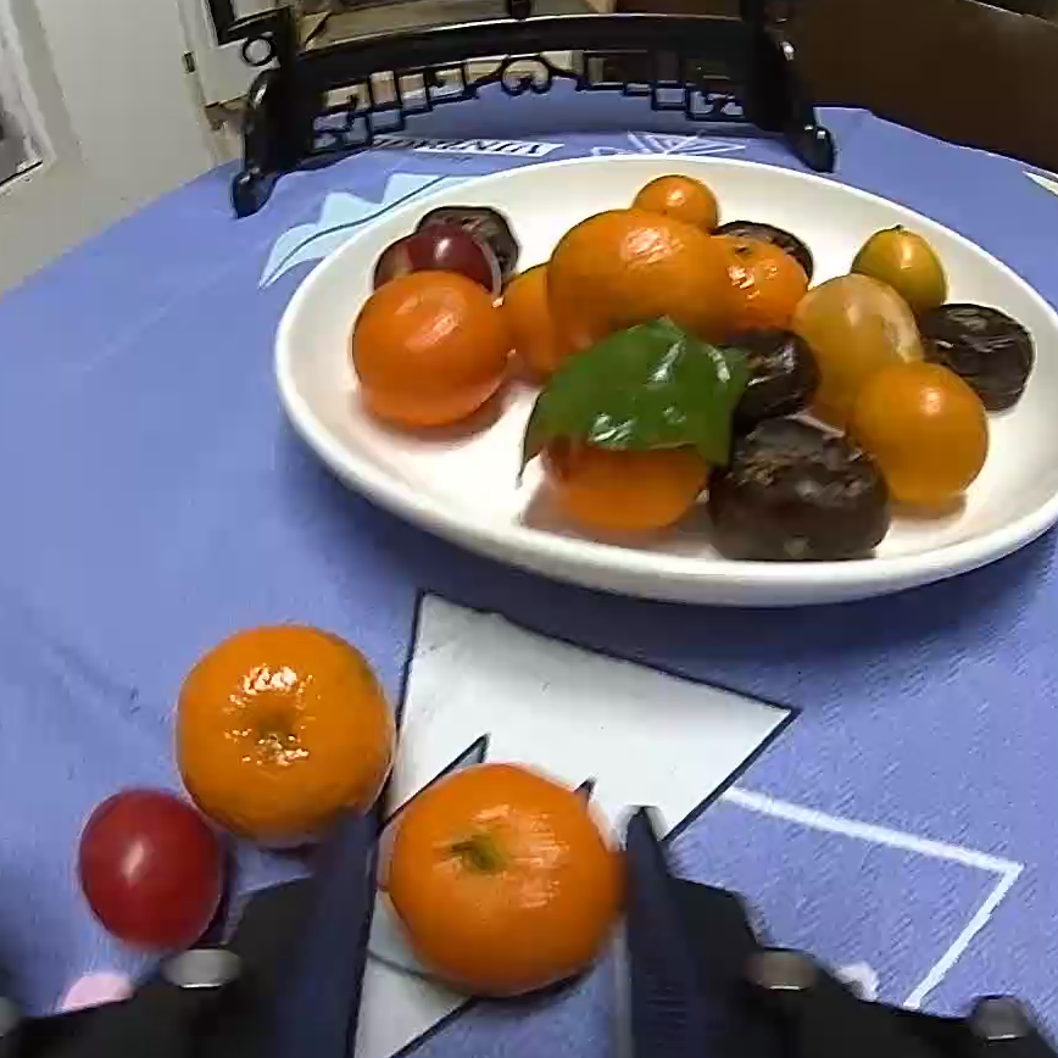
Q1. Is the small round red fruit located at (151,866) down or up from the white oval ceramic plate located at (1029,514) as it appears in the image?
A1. down

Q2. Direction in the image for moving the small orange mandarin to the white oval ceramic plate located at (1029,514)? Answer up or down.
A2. up

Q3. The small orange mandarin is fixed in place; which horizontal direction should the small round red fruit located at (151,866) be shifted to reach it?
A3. right

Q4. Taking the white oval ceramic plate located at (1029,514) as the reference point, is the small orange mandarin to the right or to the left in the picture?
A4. left

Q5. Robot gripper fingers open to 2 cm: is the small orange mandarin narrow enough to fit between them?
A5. no

